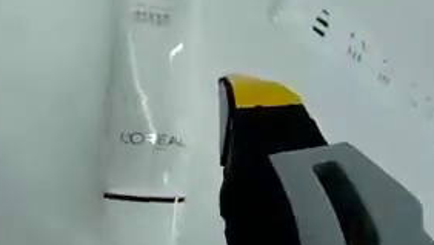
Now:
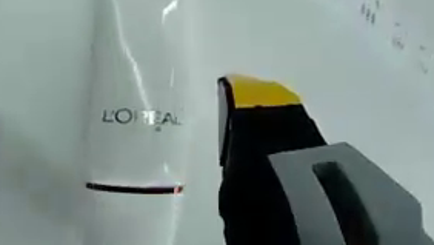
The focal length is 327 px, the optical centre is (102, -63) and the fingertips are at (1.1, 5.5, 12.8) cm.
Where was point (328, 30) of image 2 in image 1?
[317, 68]
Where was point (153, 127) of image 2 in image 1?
[161, 147]
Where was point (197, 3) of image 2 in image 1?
[200, 44]
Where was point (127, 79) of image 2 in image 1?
[139, 108]
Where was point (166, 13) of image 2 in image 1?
[173, 54]
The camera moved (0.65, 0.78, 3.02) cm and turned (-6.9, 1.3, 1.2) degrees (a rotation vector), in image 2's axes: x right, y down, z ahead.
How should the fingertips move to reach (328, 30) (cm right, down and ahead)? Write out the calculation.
Same point in image 1: (317, 68)
Lens distortion: too large to triangulate
Depth by eye ≈ 16.5 cm
Right of the camera ≈ 14.4 cm
Down from the camera ≈ 5.9 cm
From the fingertips = (right, down, depth) − fingertips = (14.4, 5.9, 16.5) − (1.1, 5.5, 12.8) = (13.3, 0.4, 3.7) cm
Between the fingers? no
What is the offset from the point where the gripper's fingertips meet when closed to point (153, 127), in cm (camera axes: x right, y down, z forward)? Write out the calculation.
Same point in image 1: (161, 147)
Lens distortion: too large to triangulate
Depth by eye ≈ 13.3 cm
Right of the camera ≈ 2.4 cm
Down from the camera ≈ 8.9 cm
From the fingertips = (right, down, depth) − fingertips = (2.4, 8.9, 13.3) − (1.1, 5.5, 12.8) = (1.3, 3.4, 0.5) cm
Between the fingers? no
